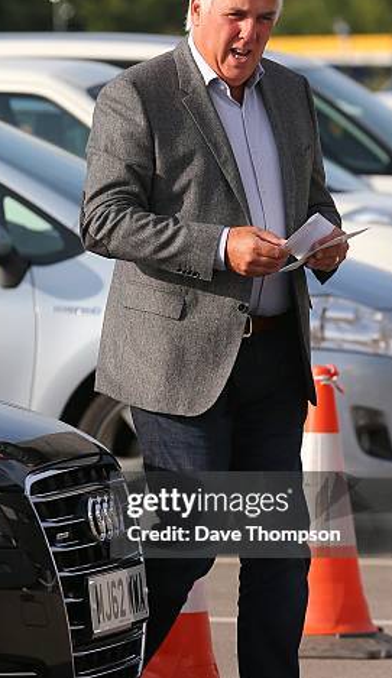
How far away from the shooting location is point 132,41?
17832mm

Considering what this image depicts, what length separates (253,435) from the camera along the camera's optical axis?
25.9 ft

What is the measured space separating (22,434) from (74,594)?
389 mm

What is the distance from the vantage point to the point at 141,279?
7.81 metres

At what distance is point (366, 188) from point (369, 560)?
3.63 metres

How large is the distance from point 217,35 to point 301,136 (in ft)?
1.22

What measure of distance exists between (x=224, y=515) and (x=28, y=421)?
2.51ft

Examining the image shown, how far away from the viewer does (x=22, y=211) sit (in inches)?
489

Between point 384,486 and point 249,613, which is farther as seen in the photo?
point 384,486

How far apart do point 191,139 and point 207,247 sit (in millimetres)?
306

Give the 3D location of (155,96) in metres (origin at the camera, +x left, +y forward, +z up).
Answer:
(0.09, 7.75, 0.56)

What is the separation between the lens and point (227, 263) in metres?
7.59

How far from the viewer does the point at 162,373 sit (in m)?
7.77

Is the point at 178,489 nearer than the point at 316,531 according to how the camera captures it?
Yes

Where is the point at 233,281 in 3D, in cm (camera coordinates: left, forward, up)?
(-9, 772, 13)

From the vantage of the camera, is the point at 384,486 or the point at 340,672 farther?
the point at 384,486

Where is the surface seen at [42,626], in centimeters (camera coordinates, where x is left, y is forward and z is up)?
(31, 685, -59)

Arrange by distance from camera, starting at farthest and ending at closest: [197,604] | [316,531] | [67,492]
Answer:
[316,531], [197,604], [67,492]

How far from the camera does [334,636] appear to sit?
10.6 metres

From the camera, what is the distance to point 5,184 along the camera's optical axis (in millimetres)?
12383

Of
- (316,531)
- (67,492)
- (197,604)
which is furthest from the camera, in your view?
(316,531)

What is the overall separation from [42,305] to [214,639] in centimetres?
177

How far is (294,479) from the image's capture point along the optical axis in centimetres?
799
